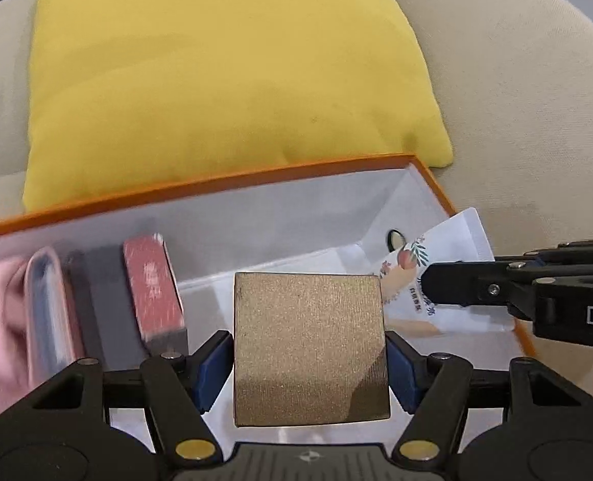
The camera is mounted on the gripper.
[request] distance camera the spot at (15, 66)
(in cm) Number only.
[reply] 29.1
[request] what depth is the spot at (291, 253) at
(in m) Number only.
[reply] 0.268
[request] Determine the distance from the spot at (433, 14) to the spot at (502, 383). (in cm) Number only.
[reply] 49.8
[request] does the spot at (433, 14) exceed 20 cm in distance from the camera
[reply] yes
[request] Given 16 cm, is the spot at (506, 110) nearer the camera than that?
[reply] no
